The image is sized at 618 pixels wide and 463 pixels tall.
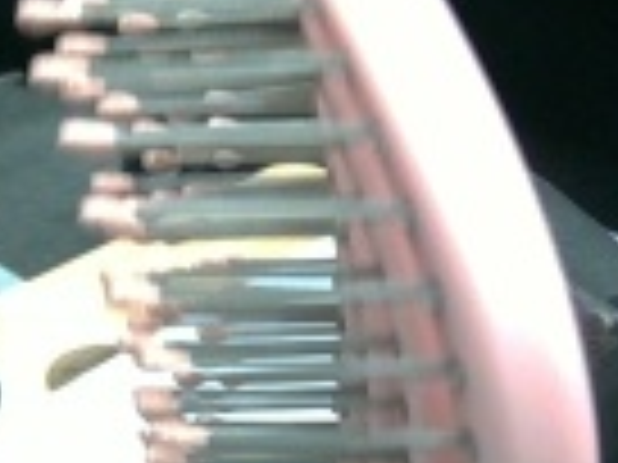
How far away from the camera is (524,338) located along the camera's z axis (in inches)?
2.70

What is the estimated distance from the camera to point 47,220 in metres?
1.84

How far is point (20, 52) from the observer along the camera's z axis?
7.759 feet

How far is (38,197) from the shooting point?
75.89 inches

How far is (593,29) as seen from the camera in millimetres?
1045

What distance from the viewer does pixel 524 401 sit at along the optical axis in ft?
0.22

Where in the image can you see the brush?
(438, 283)
